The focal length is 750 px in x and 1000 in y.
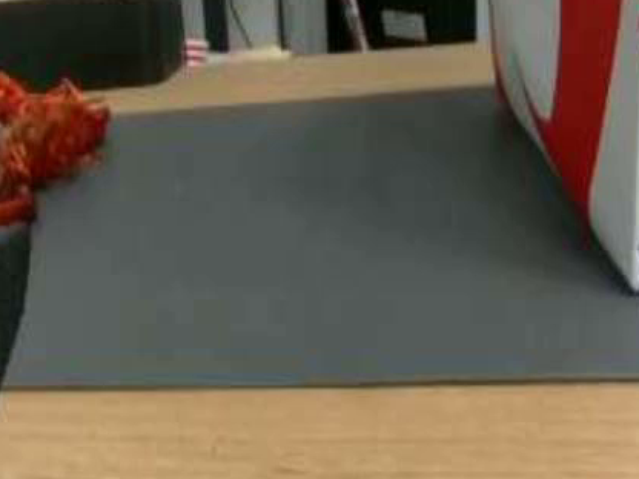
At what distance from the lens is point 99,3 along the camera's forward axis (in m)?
0.752

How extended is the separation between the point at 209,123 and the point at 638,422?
1.418 feet

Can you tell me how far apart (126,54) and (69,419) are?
22.54 inches

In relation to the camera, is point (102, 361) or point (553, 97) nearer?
point (102, 361)

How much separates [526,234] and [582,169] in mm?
34

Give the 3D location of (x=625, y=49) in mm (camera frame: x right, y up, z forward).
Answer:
(109, 51, 272)

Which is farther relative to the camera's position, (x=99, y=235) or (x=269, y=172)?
(x=269, y=172)

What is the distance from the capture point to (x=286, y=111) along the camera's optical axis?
603mm

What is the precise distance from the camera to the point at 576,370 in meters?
0.239

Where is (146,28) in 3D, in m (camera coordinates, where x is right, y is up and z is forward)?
(-0.181, 0.165, 0.759)

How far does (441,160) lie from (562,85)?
0.396 ft

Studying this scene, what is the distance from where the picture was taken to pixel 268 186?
435 mm

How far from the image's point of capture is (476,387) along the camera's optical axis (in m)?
0.237

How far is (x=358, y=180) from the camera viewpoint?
43.0 cm

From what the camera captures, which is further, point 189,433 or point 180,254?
point 180,254

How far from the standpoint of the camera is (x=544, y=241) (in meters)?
0.327

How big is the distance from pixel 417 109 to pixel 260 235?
9.44 inches

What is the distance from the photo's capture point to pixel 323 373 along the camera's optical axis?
0.818 ft

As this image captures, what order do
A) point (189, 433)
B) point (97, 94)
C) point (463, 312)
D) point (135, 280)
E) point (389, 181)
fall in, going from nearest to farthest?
point (189, 433) < point (463, 312) < point (135, 280) < point (389, 181) < point (97, 94)

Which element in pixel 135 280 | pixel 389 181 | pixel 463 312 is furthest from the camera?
pixel 389 181

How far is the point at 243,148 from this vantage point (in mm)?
518

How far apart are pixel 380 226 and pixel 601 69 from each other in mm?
116

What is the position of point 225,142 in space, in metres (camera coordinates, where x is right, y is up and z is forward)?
(-0.069, 0.053, 0.531)
